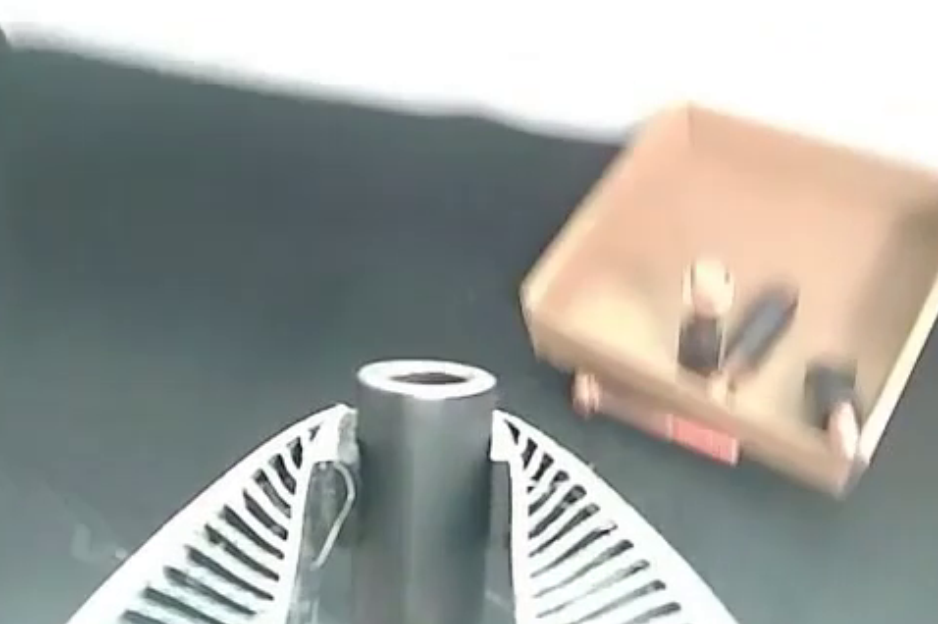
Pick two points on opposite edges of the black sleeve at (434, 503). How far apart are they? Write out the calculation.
Actual span ≈ 1.9 cm
Endpoints: (359, 502), (489, 505)
Apparent span = √((489 − 359)² + (505 − 502)²) = 130 px
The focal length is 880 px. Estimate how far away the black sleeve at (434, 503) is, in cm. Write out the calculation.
Distance = focal length × actual span ÷ apparent span = 880 × 1.9 ÷ 130 = 12.9 cm
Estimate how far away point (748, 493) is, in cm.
38.9
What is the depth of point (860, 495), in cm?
37.8
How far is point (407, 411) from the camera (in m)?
0.12
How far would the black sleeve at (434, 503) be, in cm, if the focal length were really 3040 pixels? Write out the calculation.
Distance = focal length × actual span ÷ apparent span = 3040 × 1.9 ÷ 130 = 44.4 cm
